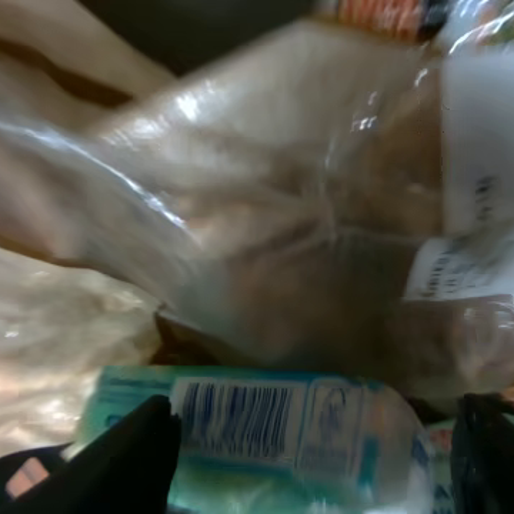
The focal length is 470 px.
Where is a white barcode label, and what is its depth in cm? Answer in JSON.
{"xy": [240, 414], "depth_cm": 8.8}
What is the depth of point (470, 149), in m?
0.065
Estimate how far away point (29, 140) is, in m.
0.076
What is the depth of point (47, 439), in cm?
13.5
